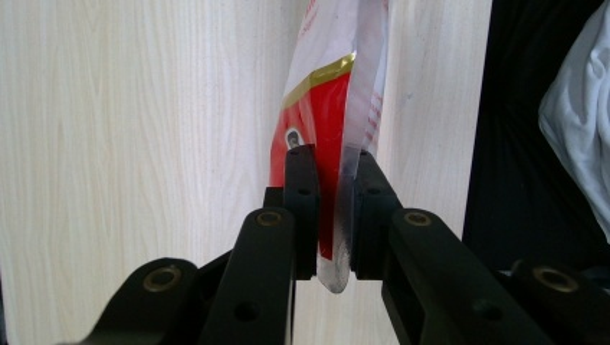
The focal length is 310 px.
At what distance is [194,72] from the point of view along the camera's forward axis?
348 millimetres

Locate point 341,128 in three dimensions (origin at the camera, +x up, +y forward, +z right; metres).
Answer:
(0.013, 0.094, 0.011)

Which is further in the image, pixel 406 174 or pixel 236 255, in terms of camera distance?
pixel 406 174

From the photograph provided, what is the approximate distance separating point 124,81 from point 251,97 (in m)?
0.155

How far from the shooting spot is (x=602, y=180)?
1.041 ft

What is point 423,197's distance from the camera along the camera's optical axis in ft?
1.075

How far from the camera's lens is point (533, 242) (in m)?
0.377

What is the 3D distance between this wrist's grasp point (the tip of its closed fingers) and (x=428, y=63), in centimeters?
25.4

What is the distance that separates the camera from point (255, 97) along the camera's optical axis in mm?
341

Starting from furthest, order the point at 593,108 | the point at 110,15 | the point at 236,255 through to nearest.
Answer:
the point at 110,15, the point at 593,108, the point at 236,255

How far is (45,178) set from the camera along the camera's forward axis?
1.311ft

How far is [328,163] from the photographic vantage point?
10.0 cm

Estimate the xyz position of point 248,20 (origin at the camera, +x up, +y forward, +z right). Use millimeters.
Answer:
(162, 331, -60)

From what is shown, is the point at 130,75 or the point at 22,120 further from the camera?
the point at 22,120

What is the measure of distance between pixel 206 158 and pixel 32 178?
245 mm

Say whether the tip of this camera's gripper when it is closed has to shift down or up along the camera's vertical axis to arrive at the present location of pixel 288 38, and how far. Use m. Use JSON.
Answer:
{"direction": "up", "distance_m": 0.136}

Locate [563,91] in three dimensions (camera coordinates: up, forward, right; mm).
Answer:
(85, 321, 268)

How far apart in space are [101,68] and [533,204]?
0.535 meters

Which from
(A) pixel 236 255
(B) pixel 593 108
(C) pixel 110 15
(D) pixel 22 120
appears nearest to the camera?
(A) pixel 236 255

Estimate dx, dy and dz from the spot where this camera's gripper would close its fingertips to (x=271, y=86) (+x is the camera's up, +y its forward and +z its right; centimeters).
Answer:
(8.8, 22.8, -4.1)

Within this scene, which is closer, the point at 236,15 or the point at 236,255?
the point at 236,255

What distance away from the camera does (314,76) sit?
101 millimetres

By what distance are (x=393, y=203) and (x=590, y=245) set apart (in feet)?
1.381

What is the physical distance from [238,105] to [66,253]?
0.310 meters

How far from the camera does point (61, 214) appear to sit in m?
0.404

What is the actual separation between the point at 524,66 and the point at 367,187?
0.398 meters

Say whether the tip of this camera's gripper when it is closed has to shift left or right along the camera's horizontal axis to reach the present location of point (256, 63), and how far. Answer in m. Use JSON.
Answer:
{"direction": "left", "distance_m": 0.057}
